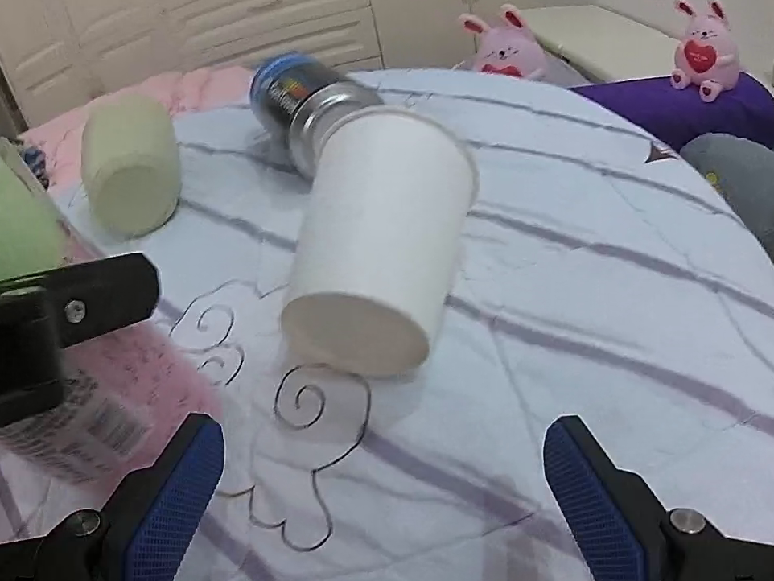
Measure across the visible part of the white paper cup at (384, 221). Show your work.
Real size ~ 10.4 cm
Endpoints: (343, 369), (415, 112)
Size in the image = sqrt((415 - 343)**2 + (369 - 112)**2) = 267 px
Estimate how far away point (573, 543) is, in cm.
12.2
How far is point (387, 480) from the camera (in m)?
0.151
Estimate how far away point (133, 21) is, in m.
1.564
